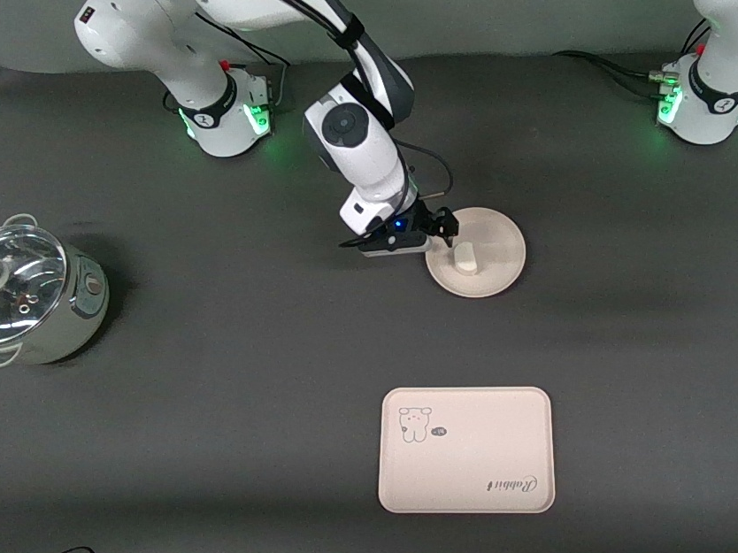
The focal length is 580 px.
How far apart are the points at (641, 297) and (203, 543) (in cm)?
90.6
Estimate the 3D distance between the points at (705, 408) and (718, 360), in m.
0.096
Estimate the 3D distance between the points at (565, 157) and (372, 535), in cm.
84.7
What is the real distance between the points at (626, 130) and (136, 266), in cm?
106.8
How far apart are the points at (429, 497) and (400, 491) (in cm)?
5.2
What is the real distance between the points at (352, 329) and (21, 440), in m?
0.644
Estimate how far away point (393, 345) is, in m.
1.104
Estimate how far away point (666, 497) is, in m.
0.982
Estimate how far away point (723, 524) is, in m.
0.963
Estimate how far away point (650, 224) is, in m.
1.167
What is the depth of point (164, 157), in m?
1.273
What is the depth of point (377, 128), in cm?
78.3
